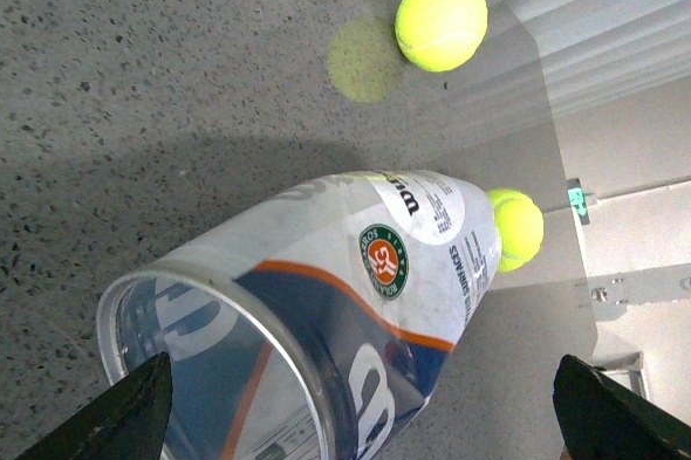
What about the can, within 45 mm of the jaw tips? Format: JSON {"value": true}
